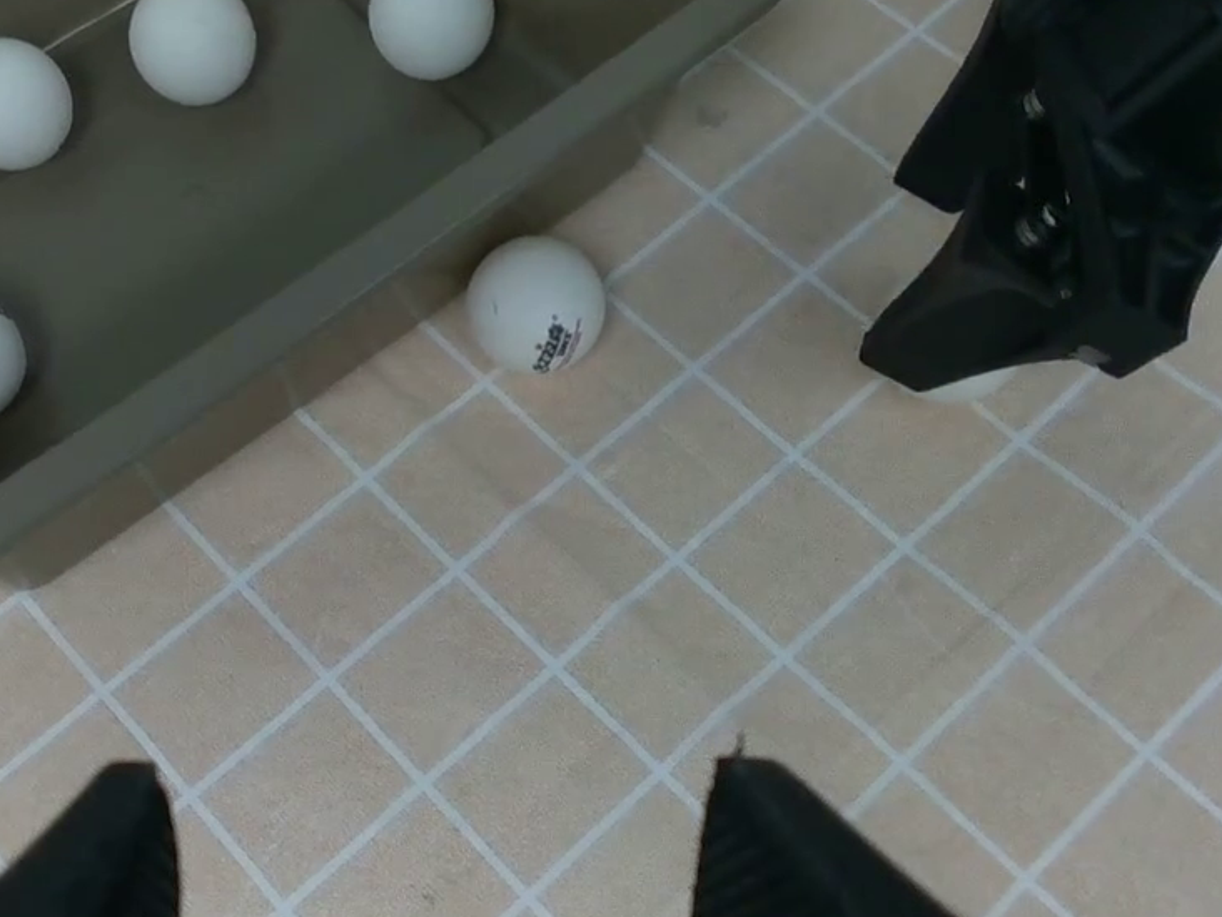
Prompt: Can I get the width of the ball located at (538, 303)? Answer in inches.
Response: 1.5 inches.

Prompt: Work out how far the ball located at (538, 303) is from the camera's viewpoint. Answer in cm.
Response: 41.9 centimetres.

